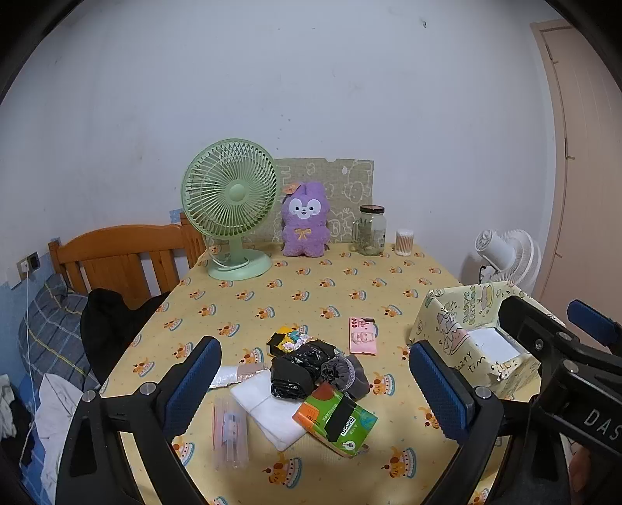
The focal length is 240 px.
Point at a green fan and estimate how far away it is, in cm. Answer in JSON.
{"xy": [229, 186], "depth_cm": 42.9}
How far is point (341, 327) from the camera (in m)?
0.395
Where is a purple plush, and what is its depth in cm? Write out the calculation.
Position in the image: (305, 209)
Opposite edges: (283, 219), (326, 219)
Size in pixels = 326 - 283 = 43 px
Real size ≈ 12.4 cm
Distance = focal length × real size / size in pixels = 240 × 12.4 / 43 = 69.2 cm
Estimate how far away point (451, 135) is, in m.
0.652
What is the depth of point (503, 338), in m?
0.314
